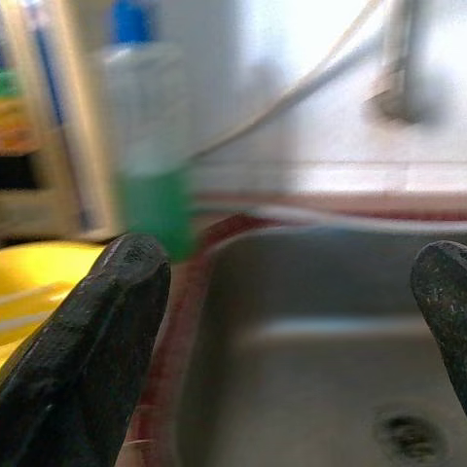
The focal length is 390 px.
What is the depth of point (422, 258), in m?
0.100
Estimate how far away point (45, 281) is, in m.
0.249
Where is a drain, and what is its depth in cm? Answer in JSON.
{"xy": [409, 438], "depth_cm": 36.9}
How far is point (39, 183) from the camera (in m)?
0.311
